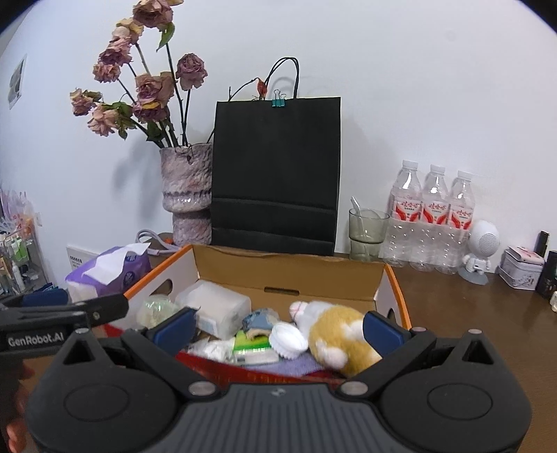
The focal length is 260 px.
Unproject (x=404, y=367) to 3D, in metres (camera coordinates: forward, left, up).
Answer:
(0.063, -0.036, -0.034)

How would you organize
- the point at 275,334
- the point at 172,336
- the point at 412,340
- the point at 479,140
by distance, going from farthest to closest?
the point at 479,140 → the point at 275,334 → the point at 172,336 → the point at 412,340

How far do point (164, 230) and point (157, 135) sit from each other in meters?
0.329

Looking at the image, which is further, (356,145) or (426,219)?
(356,145)

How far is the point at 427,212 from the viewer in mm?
459

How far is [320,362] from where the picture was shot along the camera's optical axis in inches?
8.60

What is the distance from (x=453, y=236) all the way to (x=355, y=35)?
486 millimetres

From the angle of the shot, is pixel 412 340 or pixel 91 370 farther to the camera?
pixel 412 340

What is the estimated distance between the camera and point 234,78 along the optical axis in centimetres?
51.1

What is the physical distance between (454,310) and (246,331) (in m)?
0.356

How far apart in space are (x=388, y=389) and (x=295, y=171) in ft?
1.443

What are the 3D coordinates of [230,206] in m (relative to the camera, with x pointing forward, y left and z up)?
(0.514, 0.099, 0.092)

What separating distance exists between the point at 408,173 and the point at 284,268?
0.319 metres

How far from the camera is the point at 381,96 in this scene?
1.456ft

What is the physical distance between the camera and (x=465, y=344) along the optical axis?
0.068 meters

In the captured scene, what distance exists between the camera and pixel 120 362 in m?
0.073

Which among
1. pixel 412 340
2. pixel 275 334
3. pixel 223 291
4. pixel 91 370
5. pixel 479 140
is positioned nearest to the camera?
pixel 91 370

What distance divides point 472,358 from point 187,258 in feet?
1.374

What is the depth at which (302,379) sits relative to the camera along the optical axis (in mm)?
186

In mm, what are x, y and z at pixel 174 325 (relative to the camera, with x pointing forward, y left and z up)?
(110, 49, -34)

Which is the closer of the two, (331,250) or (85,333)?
(85,333)

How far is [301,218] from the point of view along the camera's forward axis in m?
0.481

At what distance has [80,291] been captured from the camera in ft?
1.033
